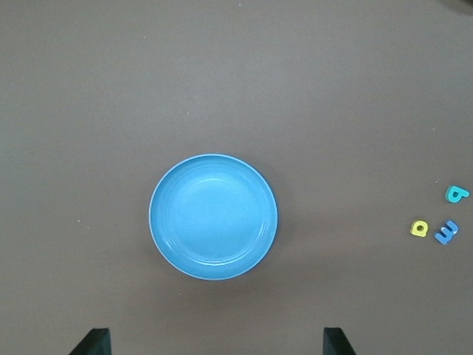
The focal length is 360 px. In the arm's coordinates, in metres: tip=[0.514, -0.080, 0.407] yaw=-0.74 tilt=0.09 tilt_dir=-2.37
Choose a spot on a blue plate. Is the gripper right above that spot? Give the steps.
Blue plate: at (214, 207)
Going straight down, the gripper lands at: (235, 193)
Offset right in the image ≈ -0.034 m
Offset up in the image ≈ -0.022 m
Image right, in the arm's axes = (cos(yaw), sin(yaw)) = (cos(-0.74), sin(-0.74)) = (0.738, -0.674)
Image up, in the arm's axes = (-sin(yaw), cos(yaw)) = (0.674, 0.738)
Move = offset right · image right + offset up · image up = -0.034 · (0.738, -0.674) + (-0.022) · (0.674, 0.738) = (-0.040, 0.007) m
Target = tip + move = (0.514, -0.080) + (-0.040, 0.007) = (0.474, -0.073) m
Distance to move = √((-0.040)² + 0.007²) = 0.041 m
Lined up (within 0.02 m)? 0.041 ≥ 0.02, so no
